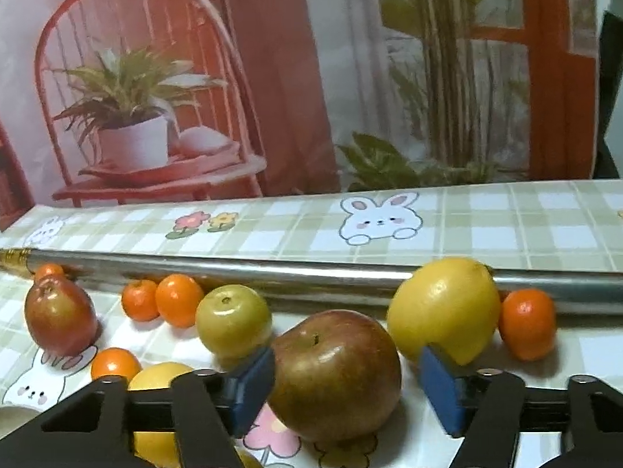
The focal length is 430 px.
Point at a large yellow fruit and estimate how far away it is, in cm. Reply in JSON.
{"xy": [446, 307], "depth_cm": 20.7}
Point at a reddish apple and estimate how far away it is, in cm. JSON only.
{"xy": [337, 365], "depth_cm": 15.9}
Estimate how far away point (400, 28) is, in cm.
51.3
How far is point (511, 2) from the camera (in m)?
0.468
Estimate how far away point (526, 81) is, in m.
0.521
